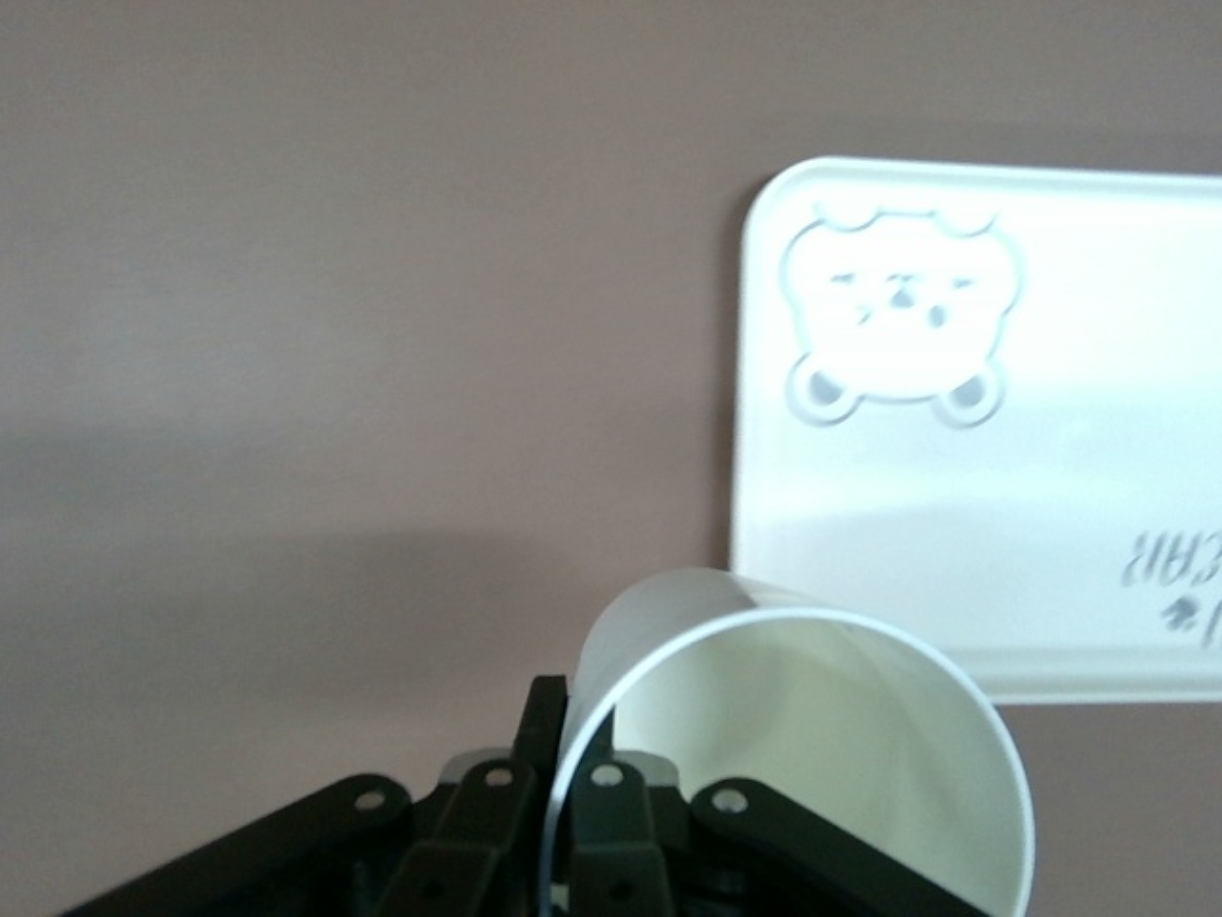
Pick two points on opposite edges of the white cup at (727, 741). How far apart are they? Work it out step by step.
True span: about 8.2 cm
Endpoints: (562, 741), (1013, 743)
Apparent span = sqrt((1013 - 562)^2 + (743 - 741)^2) = 451 px
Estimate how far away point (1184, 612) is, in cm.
32.7
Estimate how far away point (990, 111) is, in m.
0.302
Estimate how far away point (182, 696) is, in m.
0.297
